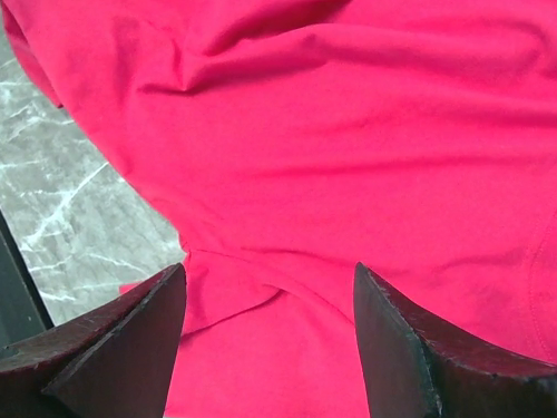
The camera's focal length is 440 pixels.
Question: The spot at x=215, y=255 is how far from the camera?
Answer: 301 mm

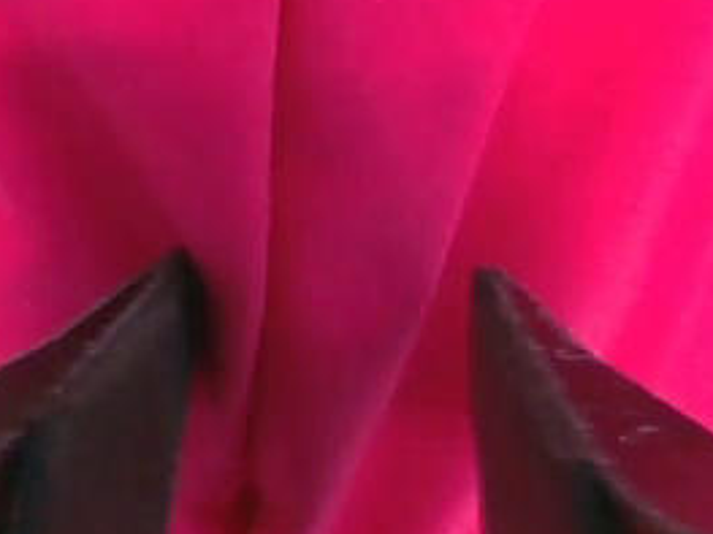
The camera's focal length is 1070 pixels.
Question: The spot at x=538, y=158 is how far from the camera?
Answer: 180 mm

